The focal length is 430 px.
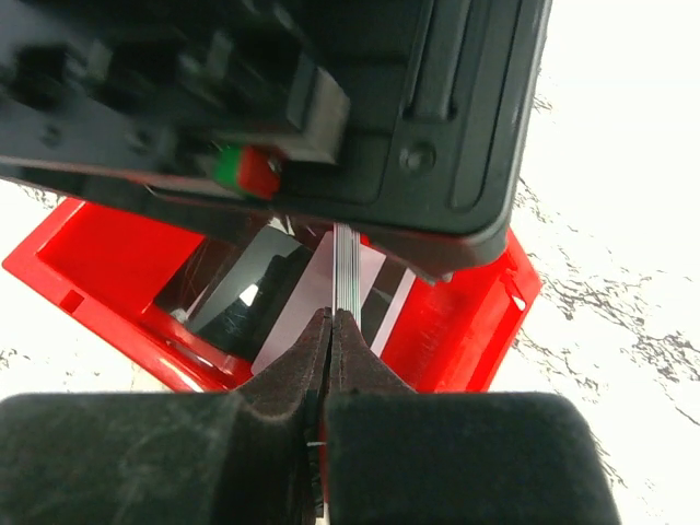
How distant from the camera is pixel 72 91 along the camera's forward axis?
6.1 cm

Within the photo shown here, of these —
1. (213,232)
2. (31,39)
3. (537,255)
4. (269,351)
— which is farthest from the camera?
(537,255)

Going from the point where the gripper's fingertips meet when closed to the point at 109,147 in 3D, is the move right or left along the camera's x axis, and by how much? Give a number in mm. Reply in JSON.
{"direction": "left", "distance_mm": 27}

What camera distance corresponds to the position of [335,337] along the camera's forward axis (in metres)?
0.117

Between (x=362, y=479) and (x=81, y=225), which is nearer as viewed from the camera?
(x=362, y=479)

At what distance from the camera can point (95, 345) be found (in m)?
0.222

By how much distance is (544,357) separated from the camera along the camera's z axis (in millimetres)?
213

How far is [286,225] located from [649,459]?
0.211m

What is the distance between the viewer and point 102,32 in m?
0.055

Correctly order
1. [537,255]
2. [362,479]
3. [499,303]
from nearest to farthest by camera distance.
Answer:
[362,479] < [499,303] < [537,255]

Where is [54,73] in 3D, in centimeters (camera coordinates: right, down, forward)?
(-4.4, -2.8, 6.2)

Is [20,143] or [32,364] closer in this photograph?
[20,143]

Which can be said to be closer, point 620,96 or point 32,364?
point 32,364

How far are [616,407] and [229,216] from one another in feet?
0.647

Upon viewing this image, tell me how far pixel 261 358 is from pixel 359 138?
0.563ft

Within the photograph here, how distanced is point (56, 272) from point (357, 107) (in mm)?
145

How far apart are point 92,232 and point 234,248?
7.5cm

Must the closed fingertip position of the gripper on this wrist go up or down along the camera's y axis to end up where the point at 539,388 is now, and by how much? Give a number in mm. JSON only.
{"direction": "down", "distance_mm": 40}

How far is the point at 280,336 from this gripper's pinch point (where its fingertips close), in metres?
0.078

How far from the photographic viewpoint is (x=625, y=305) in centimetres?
22.3

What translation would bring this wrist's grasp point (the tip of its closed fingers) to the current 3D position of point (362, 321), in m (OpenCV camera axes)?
(0.010, 0.009, 0.071)

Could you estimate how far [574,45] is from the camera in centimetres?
29.9

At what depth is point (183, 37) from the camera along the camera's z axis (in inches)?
1.95

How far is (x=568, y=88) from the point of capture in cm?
28.3

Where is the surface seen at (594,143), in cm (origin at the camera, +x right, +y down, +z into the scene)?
(15.0, -7.6, 26.4)

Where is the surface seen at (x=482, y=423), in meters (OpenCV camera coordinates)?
(0.010, 0.012, 0.032)

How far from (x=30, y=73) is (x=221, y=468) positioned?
0.211 feet
